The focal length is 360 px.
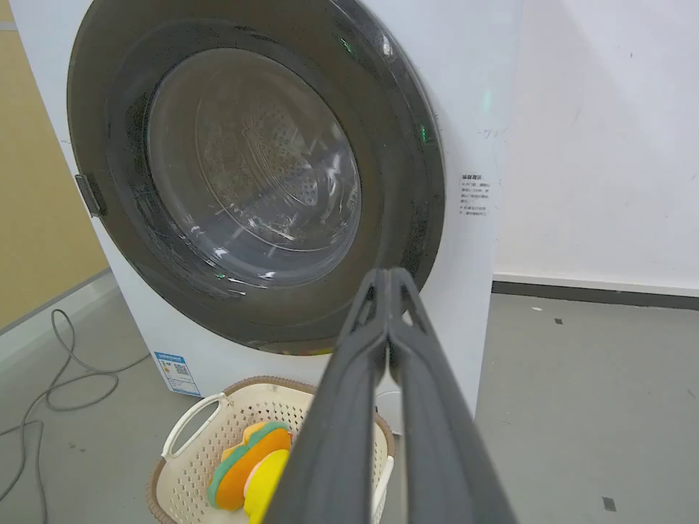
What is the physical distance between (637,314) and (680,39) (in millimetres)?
637

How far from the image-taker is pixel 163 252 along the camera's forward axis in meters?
0.54

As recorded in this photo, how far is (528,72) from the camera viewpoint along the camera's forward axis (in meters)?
0.72

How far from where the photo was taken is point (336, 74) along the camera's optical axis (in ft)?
1.12

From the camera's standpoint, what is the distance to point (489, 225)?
38.8cm

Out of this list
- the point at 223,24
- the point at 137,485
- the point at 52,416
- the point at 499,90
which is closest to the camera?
the point at 499,90

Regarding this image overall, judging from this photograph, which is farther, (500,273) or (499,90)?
(500,273)

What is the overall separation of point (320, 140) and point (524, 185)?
605 mm

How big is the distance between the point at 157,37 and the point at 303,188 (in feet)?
0.74

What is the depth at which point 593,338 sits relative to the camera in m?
0.81

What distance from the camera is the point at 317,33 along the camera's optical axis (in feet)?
1.07

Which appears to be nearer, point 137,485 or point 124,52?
point 124,52

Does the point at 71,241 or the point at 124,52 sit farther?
the point at 71,241

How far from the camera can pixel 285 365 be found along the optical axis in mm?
615

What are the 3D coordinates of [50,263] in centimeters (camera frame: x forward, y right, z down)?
(106.2, -84.7, 0.3)

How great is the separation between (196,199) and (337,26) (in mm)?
337

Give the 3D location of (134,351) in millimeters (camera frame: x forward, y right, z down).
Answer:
(966, -556, 231)

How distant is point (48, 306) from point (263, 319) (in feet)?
3.03

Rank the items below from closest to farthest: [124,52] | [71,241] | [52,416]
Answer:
[124,52] → [52,416] → [71,241]

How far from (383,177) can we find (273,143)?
18.3 centimetres

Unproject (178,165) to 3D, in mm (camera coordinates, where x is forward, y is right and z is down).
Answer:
(521, -240, -136)

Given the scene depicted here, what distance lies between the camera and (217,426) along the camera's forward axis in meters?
0.58

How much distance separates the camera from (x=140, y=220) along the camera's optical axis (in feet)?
1.73
